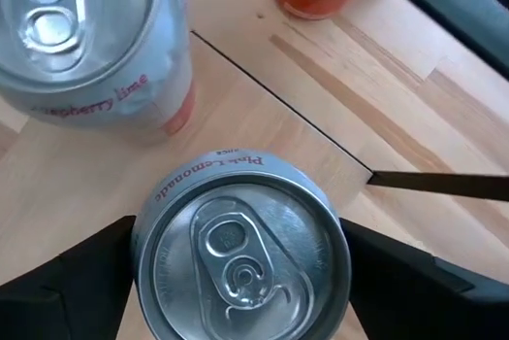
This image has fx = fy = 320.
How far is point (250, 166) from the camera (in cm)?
8.4
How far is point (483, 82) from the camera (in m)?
0.25
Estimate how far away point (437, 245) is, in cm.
25.5
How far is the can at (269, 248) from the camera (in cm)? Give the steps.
True size ≈ 5.8 cm
Opposite edges: (132, 250), (346, 247)
Size in the image = √((346 − 132)² + (250 − 247)²) = 214 px
Depth = focal length × true size / size in the image = 320 × 5.8 / 214 = 8.7 cm
